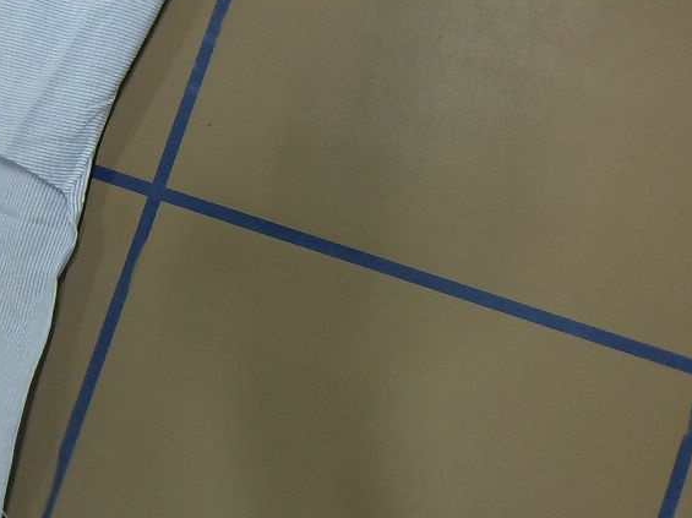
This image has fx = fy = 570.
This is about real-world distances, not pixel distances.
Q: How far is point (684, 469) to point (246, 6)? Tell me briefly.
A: Looks like 17.3 inches.
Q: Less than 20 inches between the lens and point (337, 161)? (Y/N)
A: Y.
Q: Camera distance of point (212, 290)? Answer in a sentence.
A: It's roughly 15.6 inches from the lens.
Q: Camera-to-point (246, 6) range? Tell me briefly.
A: Maybe 16.0 inches.
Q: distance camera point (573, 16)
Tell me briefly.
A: 15.6 inches or so.
